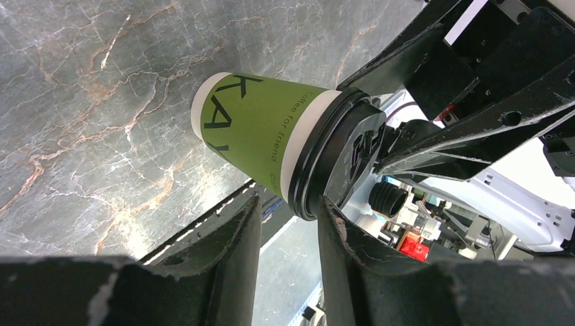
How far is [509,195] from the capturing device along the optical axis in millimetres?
404

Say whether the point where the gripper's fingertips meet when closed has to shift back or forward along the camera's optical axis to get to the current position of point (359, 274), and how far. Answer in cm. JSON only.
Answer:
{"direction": "back", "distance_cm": 9.2}

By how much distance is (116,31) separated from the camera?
156 mm

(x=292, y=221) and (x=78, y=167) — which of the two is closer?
(x=78, y=167)

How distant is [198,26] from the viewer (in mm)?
195

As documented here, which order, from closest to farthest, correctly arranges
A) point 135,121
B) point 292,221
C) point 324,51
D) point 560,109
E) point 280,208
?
point 560,109 < point 135,121 < point 324,51 < point 280,208 < point 292,221

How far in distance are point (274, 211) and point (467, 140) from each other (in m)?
0.249

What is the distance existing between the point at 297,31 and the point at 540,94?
0.202 metres

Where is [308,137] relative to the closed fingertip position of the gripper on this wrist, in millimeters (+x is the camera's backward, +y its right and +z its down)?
(-4, 10, -32)

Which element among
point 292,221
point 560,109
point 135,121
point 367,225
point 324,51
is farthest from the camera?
point 367,225

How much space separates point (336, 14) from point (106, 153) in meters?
0.277

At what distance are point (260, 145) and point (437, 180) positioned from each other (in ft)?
1.144

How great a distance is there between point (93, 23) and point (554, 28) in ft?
0.814

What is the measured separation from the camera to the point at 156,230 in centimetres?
23.4

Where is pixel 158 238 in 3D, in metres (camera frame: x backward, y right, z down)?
(-0.239, -0.110, 0.061)

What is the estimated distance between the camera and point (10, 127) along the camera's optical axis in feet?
0.445

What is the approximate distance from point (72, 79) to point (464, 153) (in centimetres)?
23.5

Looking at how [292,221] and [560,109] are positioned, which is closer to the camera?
[560,109]

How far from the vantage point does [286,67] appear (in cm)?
29.2

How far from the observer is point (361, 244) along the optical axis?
8.4cm

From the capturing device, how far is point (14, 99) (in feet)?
0.437

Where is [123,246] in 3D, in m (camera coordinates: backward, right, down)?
(-0.213, -0.124, 0.060)

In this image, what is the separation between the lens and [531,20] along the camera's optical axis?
171 mm

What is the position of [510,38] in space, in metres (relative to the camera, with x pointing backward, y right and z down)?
(-0.182, 0.137, -0.079)

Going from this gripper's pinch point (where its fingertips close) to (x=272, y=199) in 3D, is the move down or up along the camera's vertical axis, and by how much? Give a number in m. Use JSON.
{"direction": "down", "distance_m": 0.026}

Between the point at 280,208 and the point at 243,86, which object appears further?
the point at 280,208

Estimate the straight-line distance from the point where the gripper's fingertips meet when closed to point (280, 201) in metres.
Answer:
0.241
